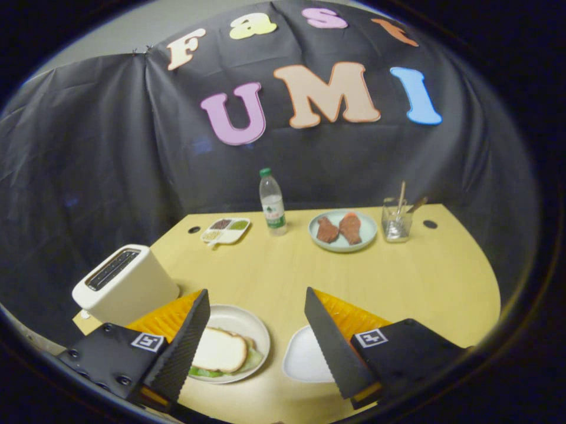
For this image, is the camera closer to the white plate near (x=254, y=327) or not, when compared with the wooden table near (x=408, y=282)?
yes

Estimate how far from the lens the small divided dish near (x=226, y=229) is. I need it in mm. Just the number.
656

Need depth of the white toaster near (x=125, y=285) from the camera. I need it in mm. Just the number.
236

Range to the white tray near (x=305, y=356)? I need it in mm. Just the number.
234

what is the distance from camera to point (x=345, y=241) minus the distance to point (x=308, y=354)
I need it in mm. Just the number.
285

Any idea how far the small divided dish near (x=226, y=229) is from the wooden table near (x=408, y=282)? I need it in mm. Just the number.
591

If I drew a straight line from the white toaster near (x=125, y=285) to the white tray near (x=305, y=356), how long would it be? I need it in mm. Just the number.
351

